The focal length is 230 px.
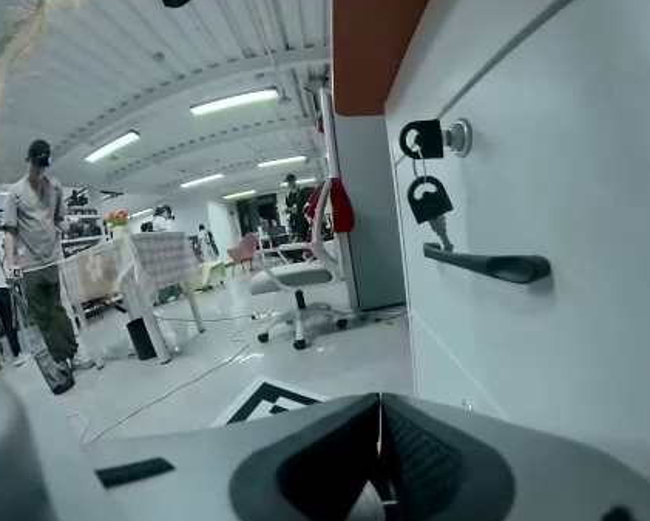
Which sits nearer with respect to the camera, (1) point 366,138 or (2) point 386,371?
(2) point 386,371

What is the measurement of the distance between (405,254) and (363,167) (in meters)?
1.323

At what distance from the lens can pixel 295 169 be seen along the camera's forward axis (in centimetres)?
444.9

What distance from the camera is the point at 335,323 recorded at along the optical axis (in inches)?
58.38

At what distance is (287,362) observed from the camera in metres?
1.111

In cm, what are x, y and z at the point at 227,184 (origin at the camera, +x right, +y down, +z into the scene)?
(-194.3, -148.5, 457.7)

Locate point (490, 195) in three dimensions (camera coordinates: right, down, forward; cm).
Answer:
(7.5, -3.3, 9.0)

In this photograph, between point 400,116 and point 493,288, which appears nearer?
point 493,288

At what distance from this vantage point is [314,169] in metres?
4.421

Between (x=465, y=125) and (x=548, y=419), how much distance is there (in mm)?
145

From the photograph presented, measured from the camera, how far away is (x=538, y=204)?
0.200 feet

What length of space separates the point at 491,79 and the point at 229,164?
512.3cm

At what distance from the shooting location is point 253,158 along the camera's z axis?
4401 millimetres

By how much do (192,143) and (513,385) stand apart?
550.0 cm

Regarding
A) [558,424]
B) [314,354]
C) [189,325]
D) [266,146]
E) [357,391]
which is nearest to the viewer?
[558,424]

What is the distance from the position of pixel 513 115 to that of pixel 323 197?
3.905ft

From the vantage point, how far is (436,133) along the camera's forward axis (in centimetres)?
10.7

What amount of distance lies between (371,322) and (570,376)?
1.398m

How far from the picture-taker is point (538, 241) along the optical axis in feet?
0.207

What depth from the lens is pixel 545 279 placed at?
0.060m

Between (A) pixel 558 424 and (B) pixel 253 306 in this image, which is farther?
(B) pixel 253 306

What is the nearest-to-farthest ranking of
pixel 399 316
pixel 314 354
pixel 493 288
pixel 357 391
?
1. pixel 493 288
2. pixel 357 391
3. pixel 314 354
4. pixel 399 316

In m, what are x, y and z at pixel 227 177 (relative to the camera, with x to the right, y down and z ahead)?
(-1.939, -1.628, 4.538)
